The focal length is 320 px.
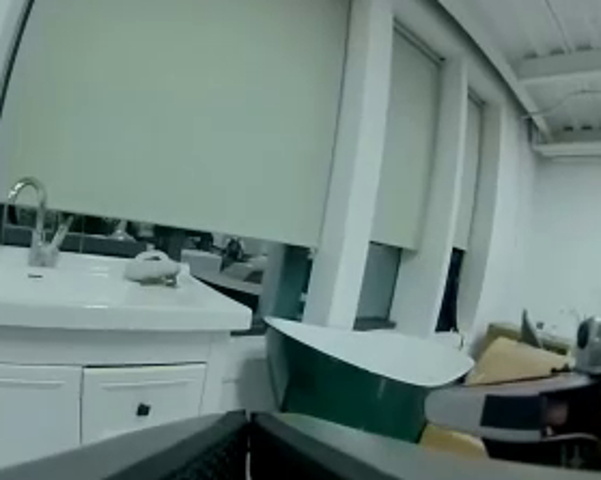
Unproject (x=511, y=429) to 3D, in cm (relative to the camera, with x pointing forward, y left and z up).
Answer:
(14.9, -11.7, -9.9)

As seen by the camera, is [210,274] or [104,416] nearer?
[104,416]

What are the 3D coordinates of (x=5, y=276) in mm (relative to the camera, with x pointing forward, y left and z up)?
(615, 736, -87)

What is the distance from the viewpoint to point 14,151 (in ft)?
2.962

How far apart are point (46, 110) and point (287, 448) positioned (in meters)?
1.399

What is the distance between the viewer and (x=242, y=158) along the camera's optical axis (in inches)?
58.89

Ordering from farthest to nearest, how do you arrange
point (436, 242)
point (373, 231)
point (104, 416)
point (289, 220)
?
point (436, 242) → point (373, 231) → point (289, 220) → point (104, 416)

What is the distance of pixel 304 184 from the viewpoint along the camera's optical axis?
1735 mm

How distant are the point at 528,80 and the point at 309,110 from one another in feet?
8.143

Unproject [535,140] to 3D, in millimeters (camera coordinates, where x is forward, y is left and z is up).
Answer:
(3686, -2960, 1238)

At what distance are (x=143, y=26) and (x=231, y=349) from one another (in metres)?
1.488

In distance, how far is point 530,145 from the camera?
3612mm

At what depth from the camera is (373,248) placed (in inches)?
95.40

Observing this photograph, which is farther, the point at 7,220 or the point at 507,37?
the point at 507,37

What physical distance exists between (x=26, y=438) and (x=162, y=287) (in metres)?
0.584

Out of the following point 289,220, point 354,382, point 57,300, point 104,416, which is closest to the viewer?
point 57,300

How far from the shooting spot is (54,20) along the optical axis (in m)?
0.924

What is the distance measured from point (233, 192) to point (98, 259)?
70.2 cm

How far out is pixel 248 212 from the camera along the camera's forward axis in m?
1.544

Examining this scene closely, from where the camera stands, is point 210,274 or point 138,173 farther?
point 210,274

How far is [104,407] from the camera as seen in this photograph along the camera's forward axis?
59.2cm

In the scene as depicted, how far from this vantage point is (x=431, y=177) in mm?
2506

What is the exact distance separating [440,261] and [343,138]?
3.975ft
